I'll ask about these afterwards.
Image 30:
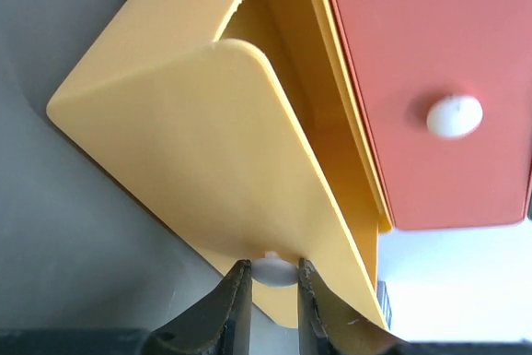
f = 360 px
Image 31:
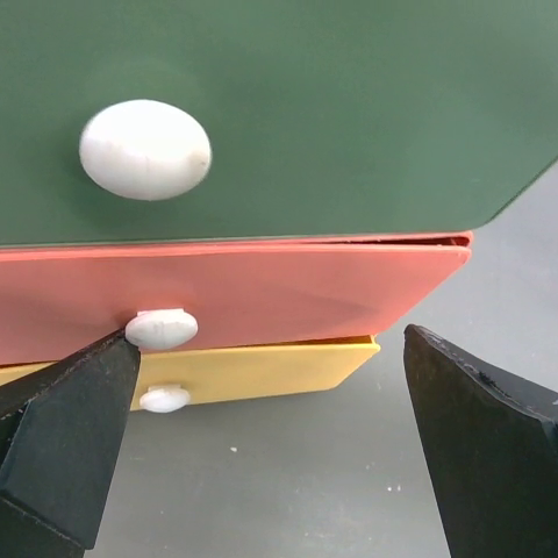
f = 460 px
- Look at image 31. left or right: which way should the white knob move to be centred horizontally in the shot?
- Right.
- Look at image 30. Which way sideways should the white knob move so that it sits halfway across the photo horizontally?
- Left.
